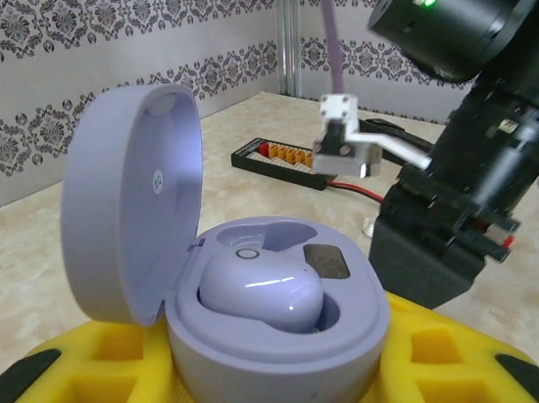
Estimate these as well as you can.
Prompt: To reach the white earbud, does the lavender charging case @ (136, 256) need to go left or right, judging by the image?
Response: right

Prompt: Which way must the lid move to reach the white earbud, left or right?
Response: right

